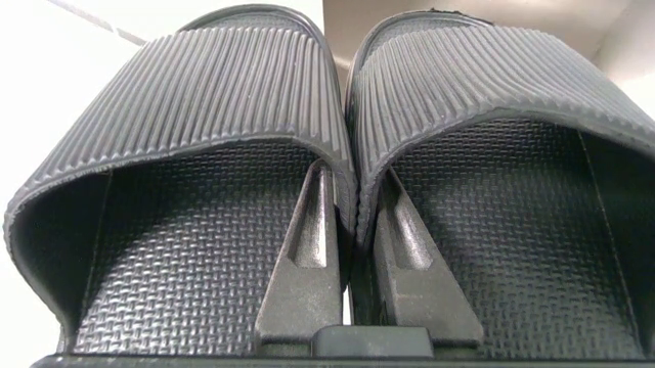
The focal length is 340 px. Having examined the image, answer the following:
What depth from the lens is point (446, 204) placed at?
0.166m

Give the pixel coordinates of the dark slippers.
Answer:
(449, 112)

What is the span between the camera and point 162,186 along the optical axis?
0.173 metres

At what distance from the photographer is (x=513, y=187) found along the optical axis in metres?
0.170

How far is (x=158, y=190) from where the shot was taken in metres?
0.171

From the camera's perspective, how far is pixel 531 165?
0.172m

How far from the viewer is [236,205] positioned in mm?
170
